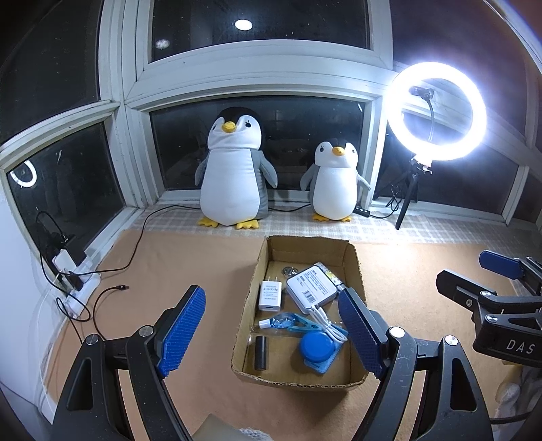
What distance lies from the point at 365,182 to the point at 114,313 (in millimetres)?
656

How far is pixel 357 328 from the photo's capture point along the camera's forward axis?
0.280 feet

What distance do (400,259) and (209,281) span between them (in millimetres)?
425

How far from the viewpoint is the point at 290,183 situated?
622 millimetres

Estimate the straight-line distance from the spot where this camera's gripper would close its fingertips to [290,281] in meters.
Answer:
0.223

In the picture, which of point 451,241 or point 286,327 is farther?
point 451,241

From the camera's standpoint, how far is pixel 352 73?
14.05 inches

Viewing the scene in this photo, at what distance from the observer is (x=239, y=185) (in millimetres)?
475

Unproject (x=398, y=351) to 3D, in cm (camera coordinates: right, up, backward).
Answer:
(4.8, -4.6, -5.9)

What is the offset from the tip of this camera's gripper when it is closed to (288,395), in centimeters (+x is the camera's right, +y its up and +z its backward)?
(2.2, -18.9, -9.0)

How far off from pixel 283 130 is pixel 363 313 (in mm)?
541

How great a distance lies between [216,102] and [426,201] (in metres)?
0.764

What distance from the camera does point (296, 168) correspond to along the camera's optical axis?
1.941ft

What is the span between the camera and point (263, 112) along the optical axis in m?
0.496

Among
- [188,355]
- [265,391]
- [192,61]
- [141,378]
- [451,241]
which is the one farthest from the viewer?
[451,241]

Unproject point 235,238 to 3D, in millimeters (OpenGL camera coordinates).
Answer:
(-86, -17, -489)

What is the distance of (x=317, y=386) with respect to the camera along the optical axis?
0.592 ft

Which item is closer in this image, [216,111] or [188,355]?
[188,355]

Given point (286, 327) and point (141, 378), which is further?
point (286, 327)

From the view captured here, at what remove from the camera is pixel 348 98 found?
43.4 centimetres

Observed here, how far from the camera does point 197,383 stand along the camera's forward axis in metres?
0.228

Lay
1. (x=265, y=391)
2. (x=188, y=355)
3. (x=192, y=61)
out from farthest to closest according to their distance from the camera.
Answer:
(x=192, y=61) → (x=188, y=355) → (x=265, y=391)

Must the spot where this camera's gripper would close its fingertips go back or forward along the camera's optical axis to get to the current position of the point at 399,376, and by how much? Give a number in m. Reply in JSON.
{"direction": "back", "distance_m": 0.083}

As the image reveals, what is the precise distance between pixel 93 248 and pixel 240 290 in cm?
44.3

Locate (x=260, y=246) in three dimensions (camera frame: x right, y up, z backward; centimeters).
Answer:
(-2.6, -3.4, -46.6)

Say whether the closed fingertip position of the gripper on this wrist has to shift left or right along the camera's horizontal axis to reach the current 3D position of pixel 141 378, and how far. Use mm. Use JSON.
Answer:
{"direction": "left", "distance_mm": 44}

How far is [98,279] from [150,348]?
1.556ft
